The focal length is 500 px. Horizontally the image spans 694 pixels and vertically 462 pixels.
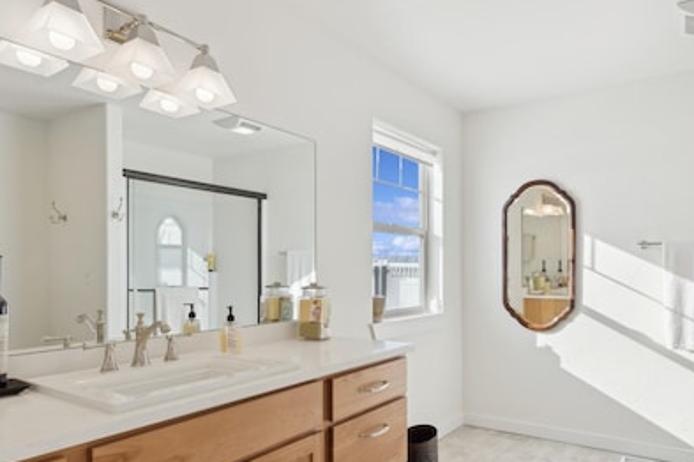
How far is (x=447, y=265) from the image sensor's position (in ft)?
11.8

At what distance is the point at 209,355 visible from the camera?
186cm

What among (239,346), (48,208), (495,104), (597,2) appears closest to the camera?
(48,208)

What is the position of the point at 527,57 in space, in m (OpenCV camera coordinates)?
(1.04, -0.98, 2.83)

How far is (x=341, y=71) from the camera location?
271 centimetres

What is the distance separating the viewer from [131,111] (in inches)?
71.4

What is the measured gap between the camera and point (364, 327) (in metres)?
2.70

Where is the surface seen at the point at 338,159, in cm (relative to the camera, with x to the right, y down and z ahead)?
(-3, -37, 267)

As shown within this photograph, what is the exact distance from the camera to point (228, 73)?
212cm

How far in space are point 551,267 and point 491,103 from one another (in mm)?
1258

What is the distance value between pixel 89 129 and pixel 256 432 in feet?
3.59

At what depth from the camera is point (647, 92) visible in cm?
309

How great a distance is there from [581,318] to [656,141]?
4.02 feet

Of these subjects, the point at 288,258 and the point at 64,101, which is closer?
the point at 64,101

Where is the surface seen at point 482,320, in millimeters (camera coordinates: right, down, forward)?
(1034, 677, 3638)

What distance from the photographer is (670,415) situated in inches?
112

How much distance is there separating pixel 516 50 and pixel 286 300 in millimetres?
1841

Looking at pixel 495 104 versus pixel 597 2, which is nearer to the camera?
pixel 597 2

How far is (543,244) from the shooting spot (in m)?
3.39

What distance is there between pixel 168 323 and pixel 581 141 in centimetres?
284

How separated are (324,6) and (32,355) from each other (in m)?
1.84

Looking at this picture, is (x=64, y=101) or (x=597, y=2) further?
(x=597, y=2)

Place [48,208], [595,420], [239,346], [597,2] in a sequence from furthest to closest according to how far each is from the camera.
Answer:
1. [595,420]
2. [597,2]
3. [239,346]
4. [48,208]
